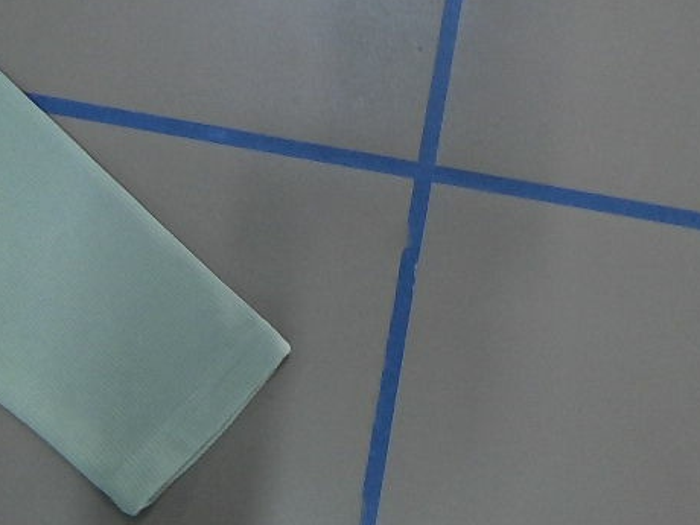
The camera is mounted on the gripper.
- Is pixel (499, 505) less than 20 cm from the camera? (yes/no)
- no
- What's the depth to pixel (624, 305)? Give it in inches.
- 15.7 in
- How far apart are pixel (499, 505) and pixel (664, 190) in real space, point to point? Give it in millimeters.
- 200 mm
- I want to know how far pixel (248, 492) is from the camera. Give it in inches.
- 15.0 in
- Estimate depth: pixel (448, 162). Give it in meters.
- 0.404 m
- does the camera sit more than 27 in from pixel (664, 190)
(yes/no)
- no
